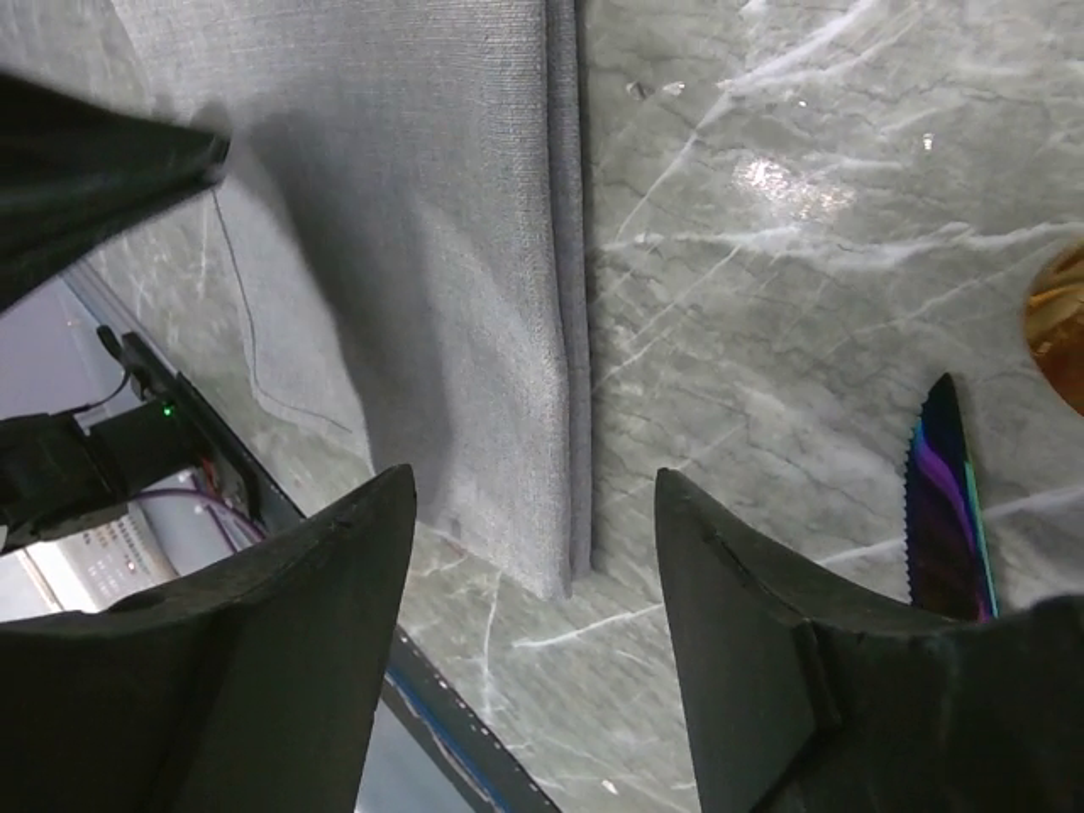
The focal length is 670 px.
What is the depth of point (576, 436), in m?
0.219
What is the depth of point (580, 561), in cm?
24.9
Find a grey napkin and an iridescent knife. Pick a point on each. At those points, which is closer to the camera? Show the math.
Grey napkin: at (397, 204), depth: about 23.7 cm
Iridescent knife: at (951, 576), depth: about 15.1 cm
Compare the depths: 15.1 < 23.7
Closer: iridescent knife
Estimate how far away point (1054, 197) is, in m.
0.113
